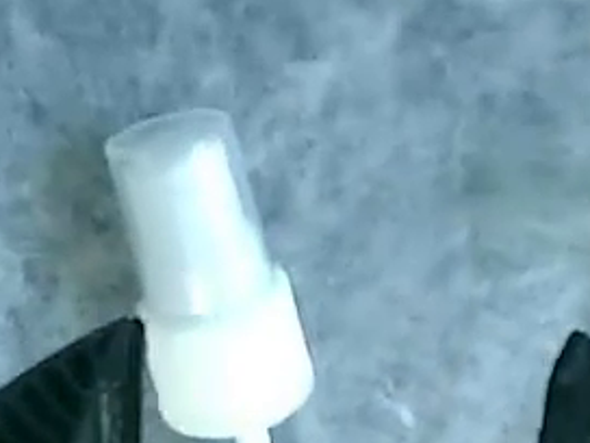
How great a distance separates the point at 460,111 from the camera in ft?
0.52

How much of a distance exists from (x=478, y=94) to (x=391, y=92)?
0.01 m

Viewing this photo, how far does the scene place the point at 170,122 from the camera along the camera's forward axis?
0.13m

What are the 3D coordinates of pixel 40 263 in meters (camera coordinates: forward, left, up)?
(0.143, 0.038, -0.006)

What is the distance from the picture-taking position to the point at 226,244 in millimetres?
132

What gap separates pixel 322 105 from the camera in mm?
151

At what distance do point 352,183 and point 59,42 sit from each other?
52 millimetres

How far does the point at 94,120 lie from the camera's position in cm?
13.9

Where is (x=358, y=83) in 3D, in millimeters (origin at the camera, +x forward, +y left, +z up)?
(151, -10, 21)

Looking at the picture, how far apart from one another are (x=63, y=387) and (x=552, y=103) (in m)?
0.10

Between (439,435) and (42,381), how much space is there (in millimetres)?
87

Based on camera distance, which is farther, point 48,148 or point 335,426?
point 335,426

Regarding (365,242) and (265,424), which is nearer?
(265,424)

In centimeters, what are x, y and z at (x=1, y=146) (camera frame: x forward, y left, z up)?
(13.6, 4.2, 1.1)

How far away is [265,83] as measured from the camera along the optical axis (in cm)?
14.6

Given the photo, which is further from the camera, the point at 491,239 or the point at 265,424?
the point at 491,239

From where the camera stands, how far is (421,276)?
16.7 cm

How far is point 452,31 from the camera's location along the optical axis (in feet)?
0.51

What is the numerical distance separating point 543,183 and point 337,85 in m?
0.04

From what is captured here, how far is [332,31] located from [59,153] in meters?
0.04

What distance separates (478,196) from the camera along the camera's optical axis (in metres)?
0.17
